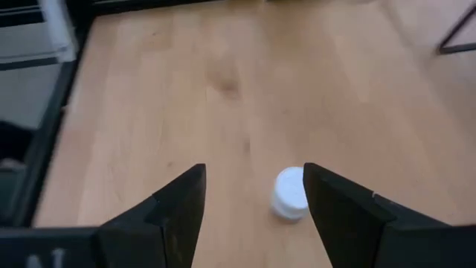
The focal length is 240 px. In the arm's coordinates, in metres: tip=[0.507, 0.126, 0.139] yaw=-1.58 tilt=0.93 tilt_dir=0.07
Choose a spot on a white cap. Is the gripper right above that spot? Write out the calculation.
White cap: pixel (290, 193)
Spot straight below the gripper: (262, 233)
Offset right in the picture ~ 0.021 m
Offset up in the picture ~ 0.015 m
Picture right, in the arm's axes = (cos(yaw), sin(yaw)) = (cos(-1.58), sin(-1.58)) = (-0.009, -1.000)
Picture up, in the arm's axes = (-sin(yaw), cos(yaw)) = (1.000, -0.009)
Move = offset right * picture right + offset up * picture up = 0.021 * (-0.009, -1.000) + 0.015 * (1.000, -0.009) = (0.015, -0.021) m
New position = tip + move = (0.507, 0.126) + (0.015, -0.021) = (0.522, 0.105) m
Length of the move = sqrt(0.015**2 + (-0.021)**2) = 0.026 m
Lined up (within 0.02 m)? 0.026 >= 0.02, so no
